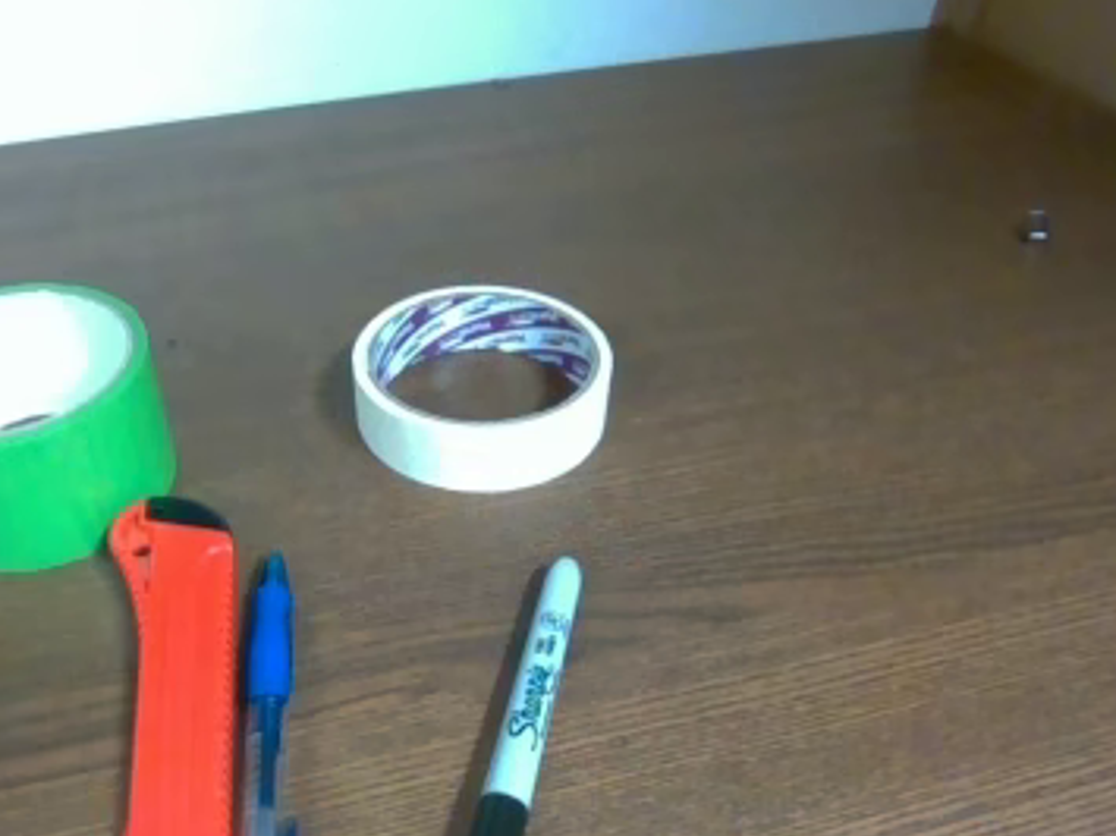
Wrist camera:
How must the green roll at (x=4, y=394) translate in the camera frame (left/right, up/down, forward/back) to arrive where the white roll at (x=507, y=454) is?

Right 17.8 centimetres, down 2.4 centimetres, back 2.9 centimetres.

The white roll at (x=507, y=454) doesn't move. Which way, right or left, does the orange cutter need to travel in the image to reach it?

Right.

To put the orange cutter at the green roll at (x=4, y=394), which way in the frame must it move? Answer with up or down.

Up.

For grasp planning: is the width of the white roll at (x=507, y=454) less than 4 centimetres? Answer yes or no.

No.

